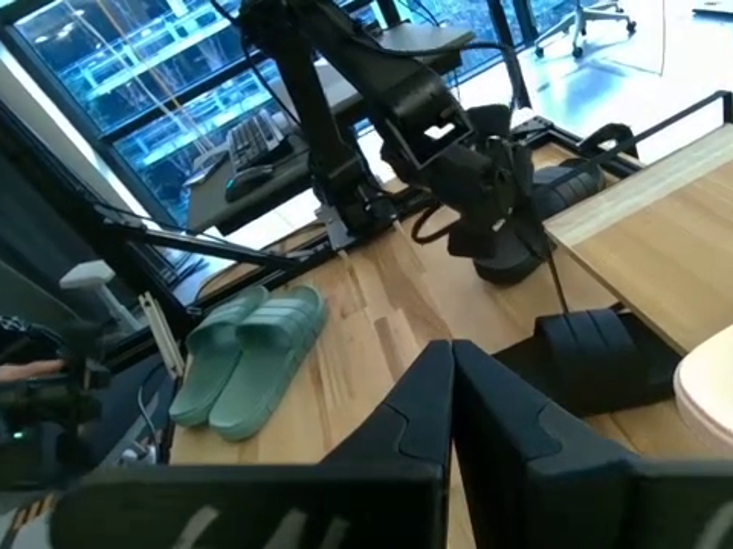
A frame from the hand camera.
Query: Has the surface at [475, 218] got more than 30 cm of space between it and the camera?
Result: yes
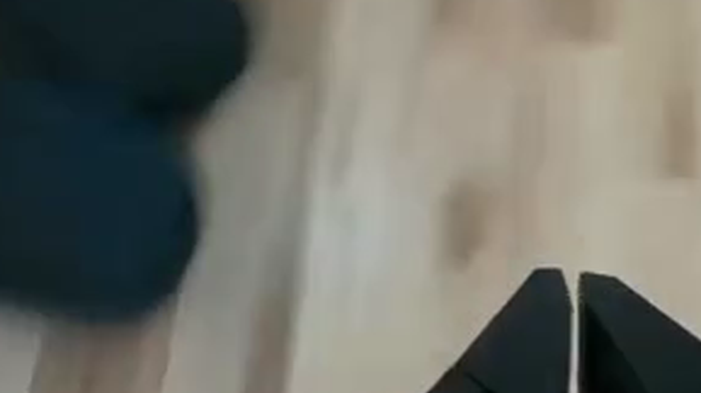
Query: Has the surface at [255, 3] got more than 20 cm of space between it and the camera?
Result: yes
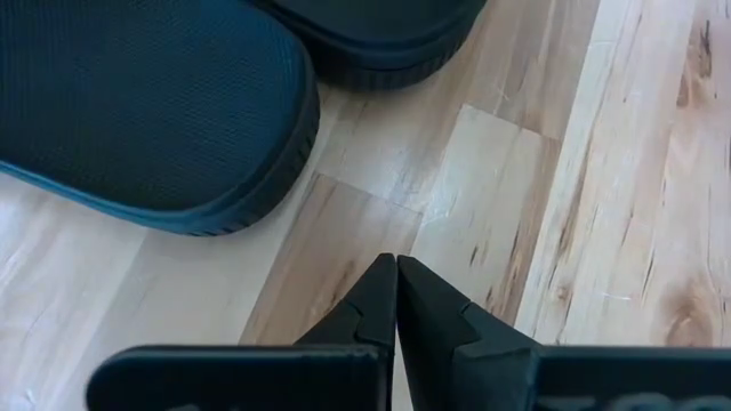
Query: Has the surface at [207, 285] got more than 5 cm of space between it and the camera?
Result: yes
